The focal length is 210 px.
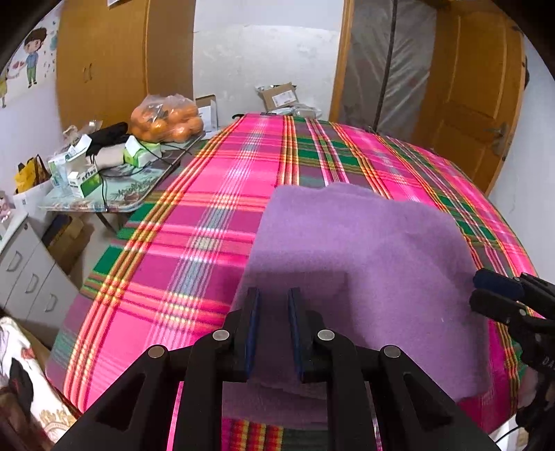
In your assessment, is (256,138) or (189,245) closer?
(189,245)

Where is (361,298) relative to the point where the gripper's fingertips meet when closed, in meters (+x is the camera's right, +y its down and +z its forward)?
(0.057, 0.005, 0.001)

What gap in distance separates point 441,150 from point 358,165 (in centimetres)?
137.5

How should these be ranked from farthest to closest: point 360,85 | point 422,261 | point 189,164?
point 360,85 > point 189,164 > point 422,261

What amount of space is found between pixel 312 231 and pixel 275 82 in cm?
153.0

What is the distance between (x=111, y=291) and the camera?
0.473 ft

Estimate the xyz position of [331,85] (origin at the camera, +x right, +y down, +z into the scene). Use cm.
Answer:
(39.8, -109.5, 121.0)

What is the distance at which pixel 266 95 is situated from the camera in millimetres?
1166

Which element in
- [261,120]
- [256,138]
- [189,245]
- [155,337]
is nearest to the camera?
[155,337]

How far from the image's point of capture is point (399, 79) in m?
1.169

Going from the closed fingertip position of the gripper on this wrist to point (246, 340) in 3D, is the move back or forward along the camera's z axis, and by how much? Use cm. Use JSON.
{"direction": "back", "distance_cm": 5.6}

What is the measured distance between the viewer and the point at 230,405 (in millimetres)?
98

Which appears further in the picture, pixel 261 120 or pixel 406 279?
pixel 261 120

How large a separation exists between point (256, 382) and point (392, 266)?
0.126 meters

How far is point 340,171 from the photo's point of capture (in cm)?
32.5

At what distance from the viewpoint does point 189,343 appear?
0.127m

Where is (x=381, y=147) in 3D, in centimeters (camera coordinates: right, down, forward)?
(26.9, -23.3, 46.7)

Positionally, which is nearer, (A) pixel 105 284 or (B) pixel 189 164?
(A) pixel 105 284

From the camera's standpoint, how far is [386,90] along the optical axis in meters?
1.261

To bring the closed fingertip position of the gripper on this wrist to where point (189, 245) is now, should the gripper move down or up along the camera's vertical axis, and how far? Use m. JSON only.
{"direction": "up", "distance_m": 0.028}

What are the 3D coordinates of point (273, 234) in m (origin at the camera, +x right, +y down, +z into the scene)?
(-0.002, -0.004, 0.174)

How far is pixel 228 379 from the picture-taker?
62 millimetres

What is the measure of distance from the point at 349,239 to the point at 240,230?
104 mm

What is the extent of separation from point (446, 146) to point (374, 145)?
1158 millimetres

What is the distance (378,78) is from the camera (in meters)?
1.206

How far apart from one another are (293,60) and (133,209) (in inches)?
56.27

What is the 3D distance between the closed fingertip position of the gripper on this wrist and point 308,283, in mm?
24
